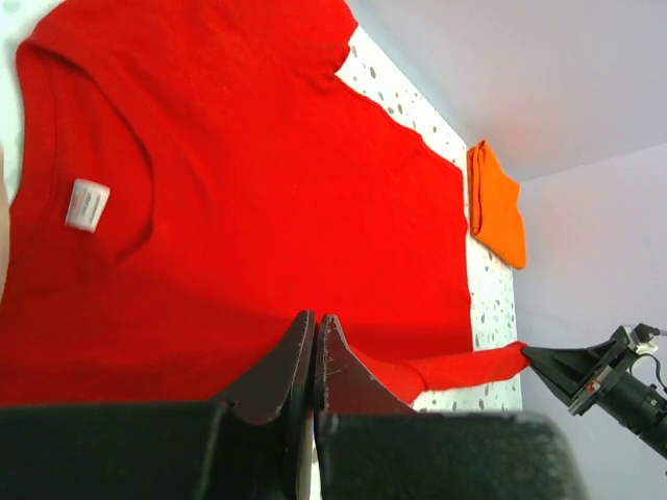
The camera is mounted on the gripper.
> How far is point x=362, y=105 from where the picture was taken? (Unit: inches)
20.1 inches or so.
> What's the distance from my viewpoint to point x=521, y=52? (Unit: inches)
I'd estimate 23.9 inches.
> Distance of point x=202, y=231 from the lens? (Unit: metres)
Maybe 0.304 metres.
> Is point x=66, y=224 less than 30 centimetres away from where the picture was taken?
yes
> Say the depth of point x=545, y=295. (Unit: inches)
It's about 33.8 inches away.
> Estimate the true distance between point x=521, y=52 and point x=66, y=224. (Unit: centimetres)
63.9 centimetres
